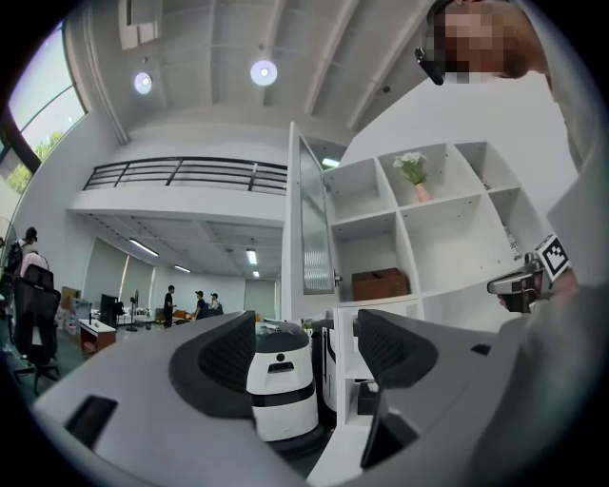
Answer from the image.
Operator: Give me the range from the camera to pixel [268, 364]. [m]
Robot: About 0.686m.
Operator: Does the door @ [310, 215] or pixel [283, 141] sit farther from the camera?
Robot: Pixel [283, 141].
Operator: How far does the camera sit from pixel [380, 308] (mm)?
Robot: About 415mm.
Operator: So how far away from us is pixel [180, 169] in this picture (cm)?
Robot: About 199.5cm.
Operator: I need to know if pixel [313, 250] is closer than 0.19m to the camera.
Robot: Nope.
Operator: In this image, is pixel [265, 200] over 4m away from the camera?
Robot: Nope.
